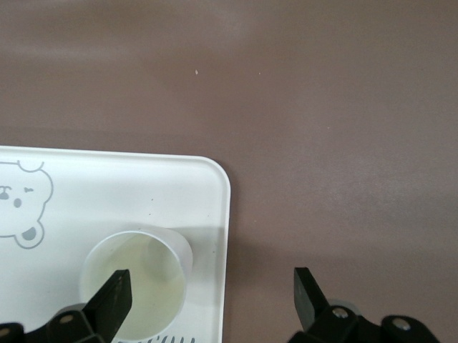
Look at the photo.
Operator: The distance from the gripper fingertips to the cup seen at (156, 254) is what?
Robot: about 0.127 meters
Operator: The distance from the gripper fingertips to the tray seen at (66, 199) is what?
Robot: about 0.199 meters
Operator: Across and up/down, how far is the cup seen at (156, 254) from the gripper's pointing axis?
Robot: left by 0.062 meters, down by 0.033 meters
